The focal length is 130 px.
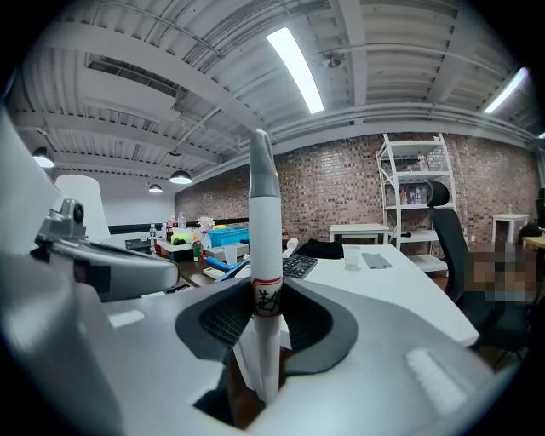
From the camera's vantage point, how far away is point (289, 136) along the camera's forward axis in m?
2.48

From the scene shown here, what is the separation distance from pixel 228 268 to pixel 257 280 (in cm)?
51.7

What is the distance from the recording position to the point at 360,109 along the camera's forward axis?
1.41m

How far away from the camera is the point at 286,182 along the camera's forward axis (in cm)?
258.6

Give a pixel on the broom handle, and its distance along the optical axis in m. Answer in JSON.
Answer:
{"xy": [263, 255], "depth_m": 0.084}

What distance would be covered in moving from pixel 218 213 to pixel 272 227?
3906 millimetres

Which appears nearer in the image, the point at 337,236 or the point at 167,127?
the point at 337,236

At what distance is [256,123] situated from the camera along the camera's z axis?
7.229ft

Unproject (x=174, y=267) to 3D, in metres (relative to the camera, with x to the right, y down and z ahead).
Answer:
(-0.084, 0.046, 0.093)

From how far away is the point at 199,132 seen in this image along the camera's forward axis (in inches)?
86.61

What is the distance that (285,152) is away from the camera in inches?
101.66

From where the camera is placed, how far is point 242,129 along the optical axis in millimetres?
2526

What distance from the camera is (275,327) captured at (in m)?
0.09

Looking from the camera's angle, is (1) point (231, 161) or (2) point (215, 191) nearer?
(1) point (231, 161)

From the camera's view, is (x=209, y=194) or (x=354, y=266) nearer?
(x=354, y=266)

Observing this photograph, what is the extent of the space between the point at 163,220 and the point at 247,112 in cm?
514.6

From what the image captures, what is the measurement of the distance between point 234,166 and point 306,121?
216.7 centimetres

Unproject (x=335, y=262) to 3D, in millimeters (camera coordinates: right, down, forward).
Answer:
(310, 224, 548)
